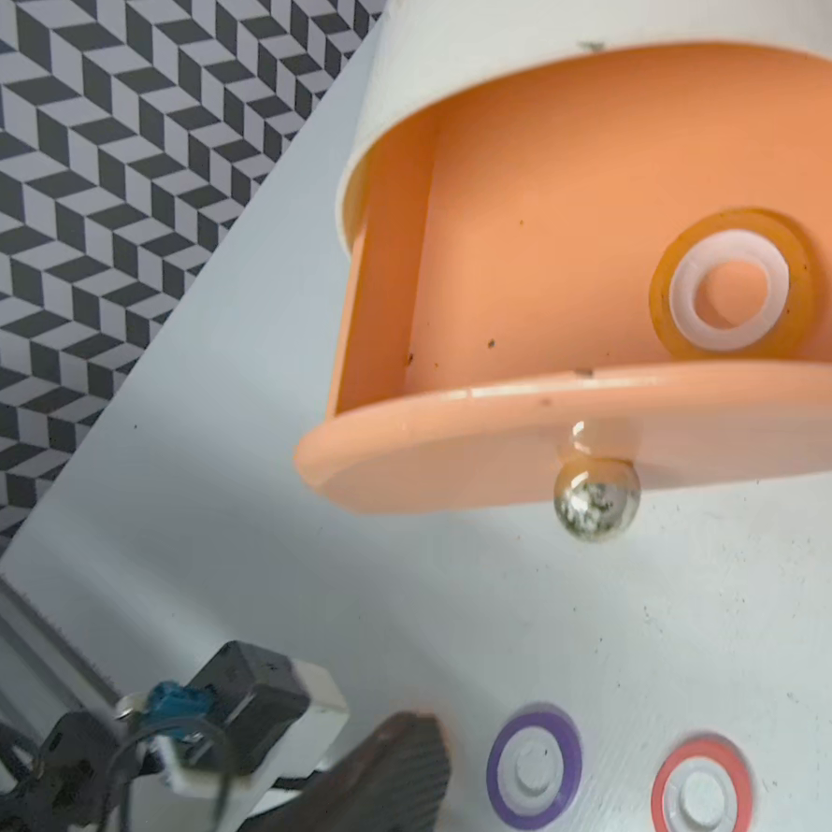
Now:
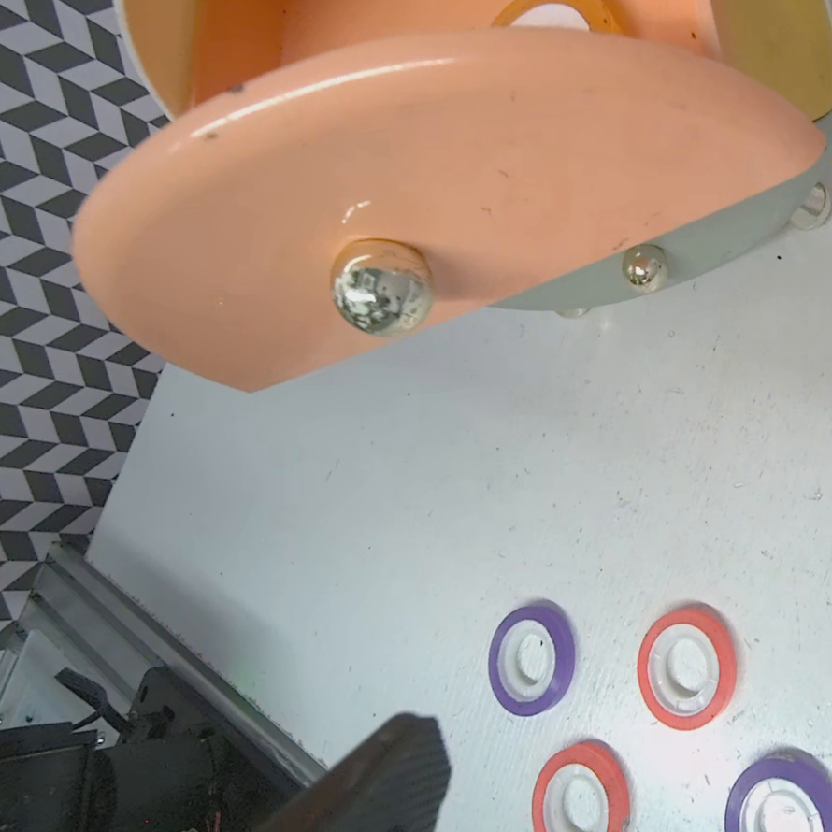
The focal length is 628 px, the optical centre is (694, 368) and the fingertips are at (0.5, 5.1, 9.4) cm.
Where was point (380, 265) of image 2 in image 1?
[608, 481]
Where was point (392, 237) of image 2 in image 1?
[620, 457]
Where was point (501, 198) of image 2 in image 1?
[736, 447]
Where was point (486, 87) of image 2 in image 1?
[794, 398]
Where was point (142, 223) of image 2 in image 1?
[427, 438]
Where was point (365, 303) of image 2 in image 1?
[583, 511]
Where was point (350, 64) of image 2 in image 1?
[695, 373]
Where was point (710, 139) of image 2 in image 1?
out of view
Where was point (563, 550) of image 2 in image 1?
[580, 657]
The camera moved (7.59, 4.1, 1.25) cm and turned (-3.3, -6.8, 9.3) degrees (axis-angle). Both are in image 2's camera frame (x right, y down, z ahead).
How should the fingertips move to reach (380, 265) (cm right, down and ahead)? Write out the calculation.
Match in image 1: (608, 481)
Lens distortion: small
With the camera's turn undone = (608, 481) rotated by (3.3, 6.8, -9.3) degrees = (699, 450)
Shift in x = 699 - 380 = 319 px
Pixels from centre = 699 - 694 = 5 px
Depth = (focal length · move right - pixels from centre · move ahead) / shift = (628 · 7.59 - 5 · 1.25) / 319 = (4766.52 - 6.25) / 319 = 4760.27 / 319 = 14.9 cm
Right of the camera ≈ -7.5 cm
Down from the camera ≈ -2.3 cm
Offset = (right, down, depth) - fingertips = (-7.5, -2.3, 14.9) - (0.5, 5.1, 9.4) = (-8.0, -7.4, 5.5) cm
Between the fingers? no
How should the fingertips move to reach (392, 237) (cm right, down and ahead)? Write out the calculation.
Match in image 1: (620, 457)
Lens distortion: small
With the camera's turn undone = (620, 457) rotated by (3.3, 6.8, -9.3) degrees = (707, 425)
Shift in x = 707 - 392 = 315 px
Pixels from centre = 707 - 694 = 13 px
Depth = (focal length · move right - pixels from centre · move ahead) / shift = (628 · 7.59 - 13 · 1.25) / 315 = (4766.52 - 16.25) / 315 = 4750.27 / 315 = 15.1 cm
Right of the camera ≈ -7.3 cm
Down from the camera ≈ -2.9 cm
Offset = (right, down, depth) - fingertips = (-7.3, -2.9, 15.1) - (0.5, 5.1, 9.4) = (-7.8, -8.0, 5.7) cm
Between the fingers? no
